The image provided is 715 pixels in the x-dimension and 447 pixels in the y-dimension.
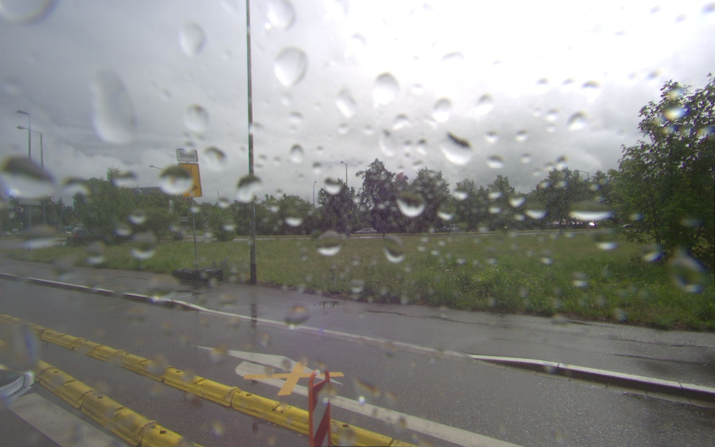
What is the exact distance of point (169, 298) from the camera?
306 inches

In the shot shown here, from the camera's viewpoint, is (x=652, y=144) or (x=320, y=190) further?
(x=320, y=190)

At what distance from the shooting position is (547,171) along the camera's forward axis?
58.6 meters

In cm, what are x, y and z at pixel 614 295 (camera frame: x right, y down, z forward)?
(444, 108, 632)

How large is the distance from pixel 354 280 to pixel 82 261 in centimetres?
1266

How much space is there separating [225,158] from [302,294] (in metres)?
4.56

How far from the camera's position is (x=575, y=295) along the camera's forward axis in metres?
6.40

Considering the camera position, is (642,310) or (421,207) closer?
(642,310)

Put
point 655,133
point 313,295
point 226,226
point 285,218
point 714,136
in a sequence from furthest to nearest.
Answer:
1. point 285,218
2. point 226,226
3. point 714,136
4. point 655,133
5. point 313,295

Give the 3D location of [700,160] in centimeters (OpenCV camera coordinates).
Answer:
(994, -196, 1061)

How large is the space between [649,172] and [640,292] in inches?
264

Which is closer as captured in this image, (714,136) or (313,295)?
(313,295)

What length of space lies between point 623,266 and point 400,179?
130 feet

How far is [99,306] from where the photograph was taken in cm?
720

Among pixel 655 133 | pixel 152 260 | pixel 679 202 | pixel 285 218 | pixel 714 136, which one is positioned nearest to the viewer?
pixel 679 202

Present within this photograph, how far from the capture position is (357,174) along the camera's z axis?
1987 inches

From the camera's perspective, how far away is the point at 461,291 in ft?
23.6

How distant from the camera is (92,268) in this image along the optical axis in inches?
538

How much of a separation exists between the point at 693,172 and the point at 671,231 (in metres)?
2.63

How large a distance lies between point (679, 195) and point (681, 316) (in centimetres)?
590

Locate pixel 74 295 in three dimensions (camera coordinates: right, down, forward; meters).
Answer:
(-6.70, 1.48, 8.65)

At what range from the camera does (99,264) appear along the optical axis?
13822mm

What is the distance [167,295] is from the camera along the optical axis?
8.03 metres
